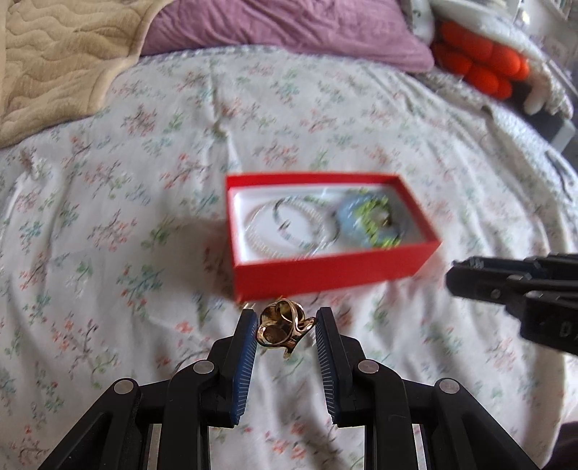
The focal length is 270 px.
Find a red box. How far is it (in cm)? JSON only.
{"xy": [267, 278], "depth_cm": 19.1}
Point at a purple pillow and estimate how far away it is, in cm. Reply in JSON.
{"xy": [358, 28], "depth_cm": 51.8}
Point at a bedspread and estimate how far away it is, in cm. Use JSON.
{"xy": [115, 263], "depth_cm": 21.1}
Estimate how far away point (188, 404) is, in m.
0.060
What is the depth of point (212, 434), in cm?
14.9
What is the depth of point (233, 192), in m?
0.228
